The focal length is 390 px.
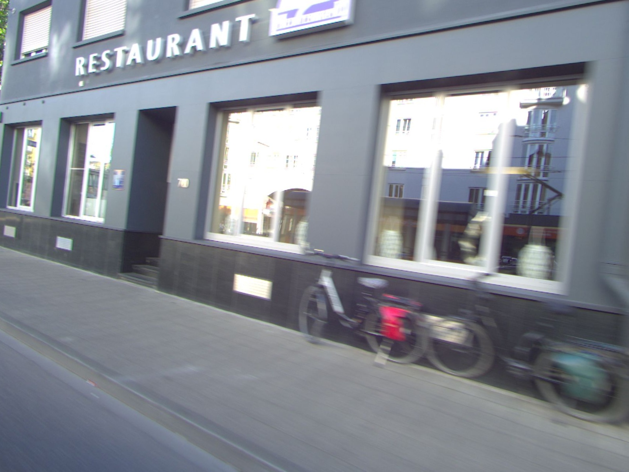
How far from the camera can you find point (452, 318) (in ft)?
13.4

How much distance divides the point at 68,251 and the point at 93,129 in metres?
2.88

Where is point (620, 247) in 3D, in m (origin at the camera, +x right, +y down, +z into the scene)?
(2.83, 0.10, 3.41)

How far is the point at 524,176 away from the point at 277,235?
293 inches

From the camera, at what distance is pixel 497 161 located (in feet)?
14.7

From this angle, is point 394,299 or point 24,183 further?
point 24,183

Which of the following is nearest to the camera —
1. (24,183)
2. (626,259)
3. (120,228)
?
(626,259)

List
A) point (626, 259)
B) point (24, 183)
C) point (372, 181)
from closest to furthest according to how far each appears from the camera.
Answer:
point (626, 259), point (372, 181), point (24, 183)

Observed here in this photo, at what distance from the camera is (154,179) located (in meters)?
8.59

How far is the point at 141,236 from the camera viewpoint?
8437mm

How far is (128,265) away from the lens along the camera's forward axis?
27.2ft

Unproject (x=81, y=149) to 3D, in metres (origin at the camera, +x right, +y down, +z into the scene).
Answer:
(-5.81, -2.08, 10.15)

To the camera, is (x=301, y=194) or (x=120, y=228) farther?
(x=301, y=194)

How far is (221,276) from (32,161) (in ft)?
34.0

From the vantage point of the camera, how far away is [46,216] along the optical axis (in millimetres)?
9860

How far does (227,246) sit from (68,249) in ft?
16.9

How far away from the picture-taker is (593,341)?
10.9ft

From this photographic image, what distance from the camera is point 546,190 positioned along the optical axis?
11.4 metres

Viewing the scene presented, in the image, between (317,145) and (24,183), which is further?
(24,183)

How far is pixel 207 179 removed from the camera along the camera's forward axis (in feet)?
23.2

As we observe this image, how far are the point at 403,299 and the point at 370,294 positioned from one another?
1.34 feet

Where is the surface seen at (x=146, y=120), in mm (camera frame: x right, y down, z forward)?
(-3470, -2297, 8359)

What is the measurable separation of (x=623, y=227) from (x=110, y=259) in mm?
8510
